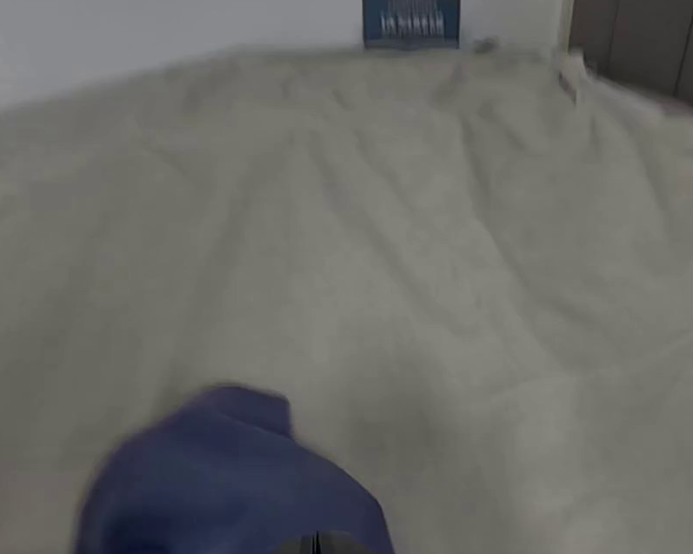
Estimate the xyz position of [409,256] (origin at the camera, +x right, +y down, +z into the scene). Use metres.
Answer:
(0.040, -0.013, 0.310)

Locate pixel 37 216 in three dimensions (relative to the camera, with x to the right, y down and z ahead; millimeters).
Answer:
(-273, -59, 383)

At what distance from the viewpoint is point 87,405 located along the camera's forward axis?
230 mm

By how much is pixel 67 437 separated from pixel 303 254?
0.179 metres

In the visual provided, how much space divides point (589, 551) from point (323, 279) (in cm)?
20.5

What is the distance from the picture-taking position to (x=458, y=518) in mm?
184

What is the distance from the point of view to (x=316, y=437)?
216 millimetres

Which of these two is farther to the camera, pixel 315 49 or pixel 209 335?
pixel 315 49

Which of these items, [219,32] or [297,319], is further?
[219,32]

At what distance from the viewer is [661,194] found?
1.183 ft

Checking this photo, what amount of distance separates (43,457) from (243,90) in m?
0.517

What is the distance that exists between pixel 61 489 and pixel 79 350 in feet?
0.296

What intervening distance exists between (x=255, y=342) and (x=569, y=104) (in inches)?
18.34

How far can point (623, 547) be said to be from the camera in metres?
0.166

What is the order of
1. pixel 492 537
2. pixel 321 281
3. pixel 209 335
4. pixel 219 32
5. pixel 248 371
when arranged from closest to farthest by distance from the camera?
pixel 492 537, pixel 248 371, pixel 209 335, pixel 321 281, pixel 219 32

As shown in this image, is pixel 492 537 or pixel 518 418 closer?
pixel 492 537

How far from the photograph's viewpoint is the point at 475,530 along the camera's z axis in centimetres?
18.0

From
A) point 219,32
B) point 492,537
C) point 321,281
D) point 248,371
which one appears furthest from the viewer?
point 219,32

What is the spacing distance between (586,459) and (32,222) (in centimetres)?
44.5

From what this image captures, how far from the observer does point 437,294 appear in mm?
282

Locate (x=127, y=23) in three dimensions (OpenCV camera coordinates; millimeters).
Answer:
(-380, -460, 753)

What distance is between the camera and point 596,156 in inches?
16.27

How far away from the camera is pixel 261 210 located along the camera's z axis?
0.362 m
